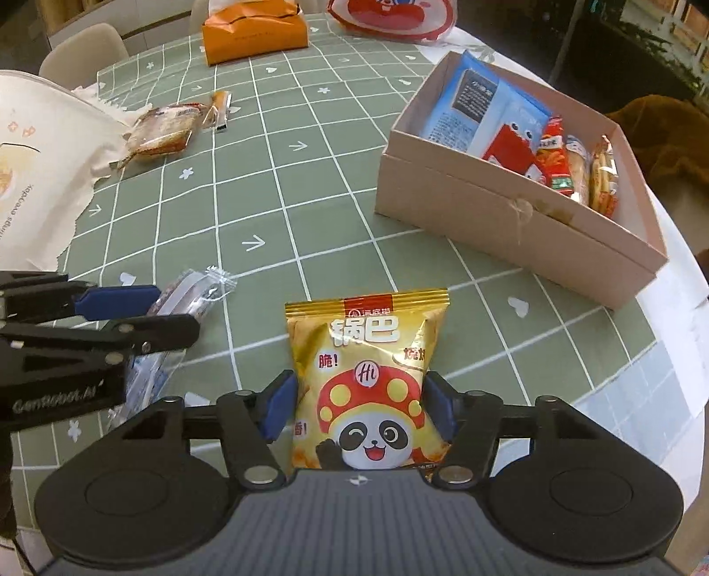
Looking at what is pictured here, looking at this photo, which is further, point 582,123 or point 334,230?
point 582,123

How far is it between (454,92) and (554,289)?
0.157m

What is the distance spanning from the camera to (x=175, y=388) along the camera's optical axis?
16.1 cm

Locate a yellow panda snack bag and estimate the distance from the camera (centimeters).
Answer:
(367, 354), 12.2 centimeters

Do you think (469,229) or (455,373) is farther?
(469,229)

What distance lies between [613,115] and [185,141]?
0.816m

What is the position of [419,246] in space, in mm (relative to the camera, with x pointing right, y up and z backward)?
(40, 34, -212)

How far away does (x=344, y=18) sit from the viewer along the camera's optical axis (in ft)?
1.298

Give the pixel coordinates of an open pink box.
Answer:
(487, 221)

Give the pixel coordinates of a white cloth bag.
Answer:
(40, 155)

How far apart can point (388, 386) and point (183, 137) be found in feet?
0.926

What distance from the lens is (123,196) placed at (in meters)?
0.232

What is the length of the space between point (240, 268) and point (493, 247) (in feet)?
0.540

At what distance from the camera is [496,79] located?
20.4 centimetres

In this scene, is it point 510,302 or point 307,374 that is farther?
point 510,302

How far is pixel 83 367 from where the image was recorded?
0.269 ft

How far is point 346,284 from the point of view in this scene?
0.196m

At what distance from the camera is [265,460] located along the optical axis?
0.198 feet

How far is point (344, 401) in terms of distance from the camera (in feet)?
0.381

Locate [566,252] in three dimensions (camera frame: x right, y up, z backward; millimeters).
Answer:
(132, 30, -179)
